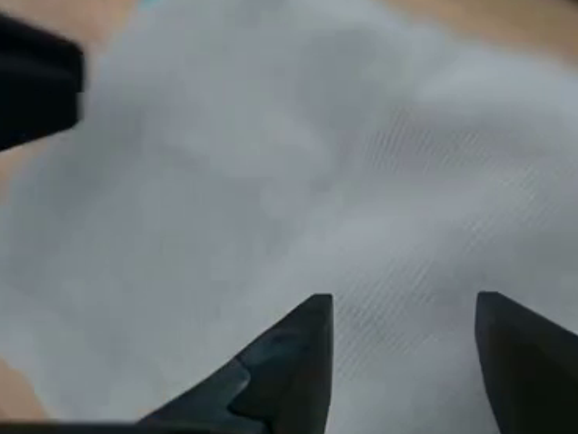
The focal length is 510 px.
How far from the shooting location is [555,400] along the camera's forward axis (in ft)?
0.22

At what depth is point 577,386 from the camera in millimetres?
62

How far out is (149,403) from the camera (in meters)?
0.20

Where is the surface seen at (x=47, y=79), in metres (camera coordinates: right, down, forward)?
(-0.053, -0.030, 0.121)

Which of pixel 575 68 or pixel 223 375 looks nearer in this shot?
pixel 223 375

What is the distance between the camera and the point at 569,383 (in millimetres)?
64

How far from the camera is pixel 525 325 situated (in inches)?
3.24

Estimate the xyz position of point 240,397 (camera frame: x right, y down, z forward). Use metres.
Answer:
(-0.006, 0.022, 0.063)

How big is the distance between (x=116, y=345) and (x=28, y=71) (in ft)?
0.42

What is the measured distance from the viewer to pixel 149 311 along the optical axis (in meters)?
0.22

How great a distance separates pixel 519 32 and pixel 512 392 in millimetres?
201

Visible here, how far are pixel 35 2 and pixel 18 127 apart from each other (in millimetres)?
238

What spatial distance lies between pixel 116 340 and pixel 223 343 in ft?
0.16

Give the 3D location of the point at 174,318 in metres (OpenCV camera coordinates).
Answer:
(-0.045, 0.041, 0.211)

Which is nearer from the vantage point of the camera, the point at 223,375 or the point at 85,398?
the point at 223,375

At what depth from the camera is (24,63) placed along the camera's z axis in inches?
4.89

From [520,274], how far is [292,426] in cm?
12.2

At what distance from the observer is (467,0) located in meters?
0.24

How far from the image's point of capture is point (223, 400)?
2.47 inches

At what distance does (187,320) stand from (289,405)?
5.93 inches
